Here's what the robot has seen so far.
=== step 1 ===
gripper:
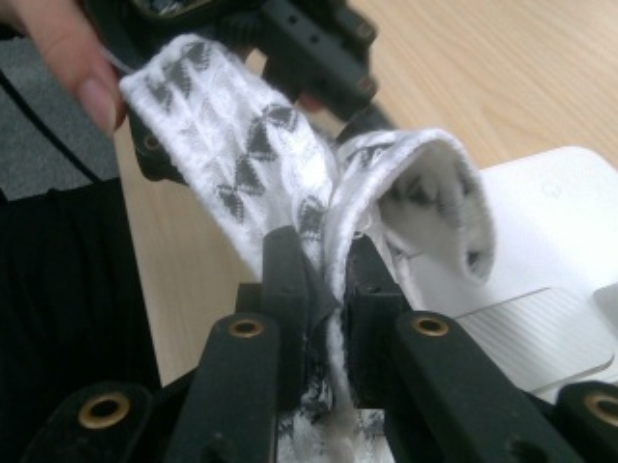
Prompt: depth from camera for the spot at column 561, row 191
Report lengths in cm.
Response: 23.7 centimeters

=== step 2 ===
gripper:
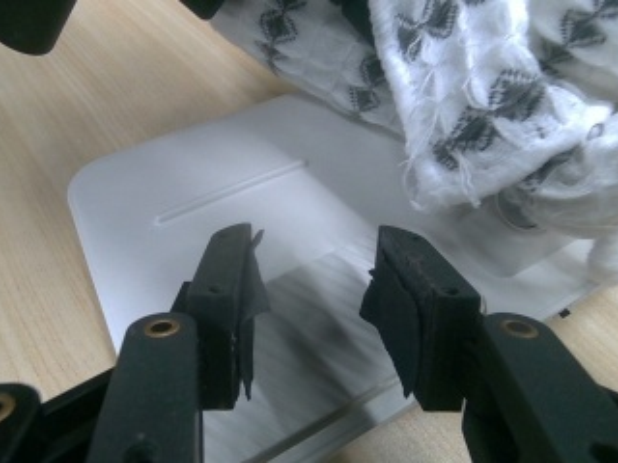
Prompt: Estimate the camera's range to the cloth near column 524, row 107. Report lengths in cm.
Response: 10.2 centimeters

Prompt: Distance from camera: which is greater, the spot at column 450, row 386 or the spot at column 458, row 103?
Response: The spot at column 458, row 103

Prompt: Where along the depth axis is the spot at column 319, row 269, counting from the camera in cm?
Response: 11.3 centimeters

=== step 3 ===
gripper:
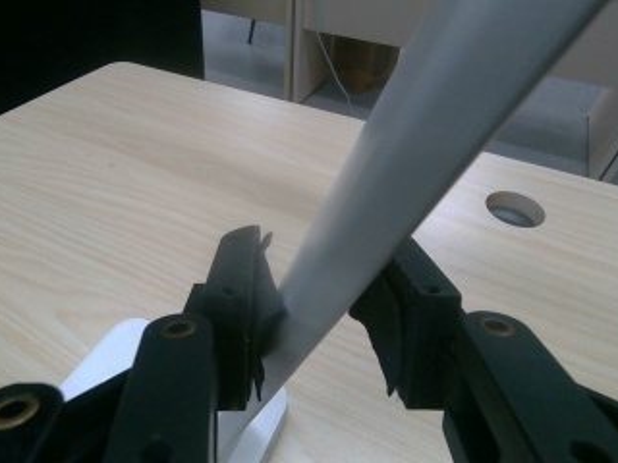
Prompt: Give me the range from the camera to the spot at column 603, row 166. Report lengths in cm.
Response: 148.9 centimeters

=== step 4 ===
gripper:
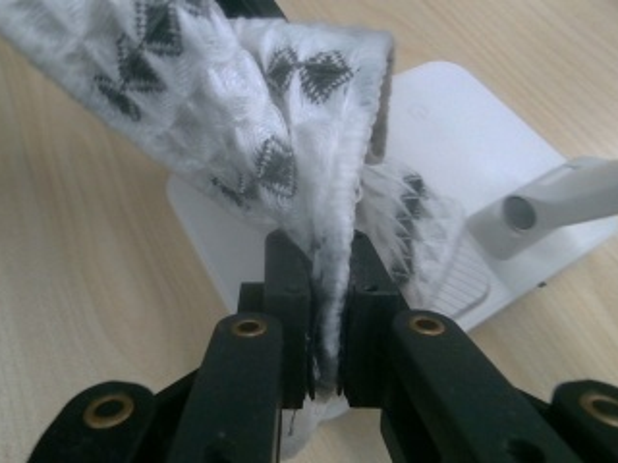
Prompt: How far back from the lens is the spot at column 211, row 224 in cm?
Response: 17.0 centimeters

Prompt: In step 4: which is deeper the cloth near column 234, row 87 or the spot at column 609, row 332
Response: The spot at column 609, row 332

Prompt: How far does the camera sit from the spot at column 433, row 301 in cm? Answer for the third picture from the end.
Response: 7.4 centimeters

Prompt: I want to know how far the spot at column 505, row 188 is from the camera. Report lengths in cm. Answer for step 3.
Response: 40.4 centimeters

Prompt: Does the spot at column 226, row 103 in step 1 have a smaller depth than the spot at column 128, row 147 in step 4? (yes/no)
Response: Yes

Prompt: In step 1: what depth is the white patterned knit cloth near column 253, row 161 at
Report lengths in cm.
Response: 10.8 centimeters

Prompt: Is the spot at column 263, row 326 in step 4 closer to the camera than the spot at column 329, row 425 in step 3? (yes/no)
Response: Yes

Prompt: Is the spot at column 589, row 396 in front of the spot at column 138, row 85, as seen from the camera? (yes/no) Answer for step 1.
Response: Yes

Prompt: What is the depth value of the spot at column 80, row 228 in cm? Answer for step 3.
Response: 33.1 centimeters

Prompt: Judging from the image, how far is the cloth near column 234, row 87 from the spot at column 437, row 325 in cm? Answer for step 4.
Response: 6.2 centimeters

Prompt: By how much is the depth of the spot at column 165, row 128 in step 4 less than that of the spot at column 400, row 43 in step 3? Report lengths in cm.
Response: 138.2 centimeters

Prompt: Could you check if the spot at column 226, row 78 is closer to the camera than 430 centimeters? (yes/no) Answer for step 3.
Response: Yes

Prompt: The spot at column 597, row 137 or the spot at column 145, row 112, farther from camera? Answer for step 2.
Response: The spot at column 145, row 112

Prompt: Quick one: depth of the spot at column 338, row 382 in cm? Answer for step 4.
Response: 8.5 centimeters

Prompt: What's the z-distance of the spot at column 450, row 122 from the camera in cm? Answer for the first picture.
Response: 28.2 centimeters

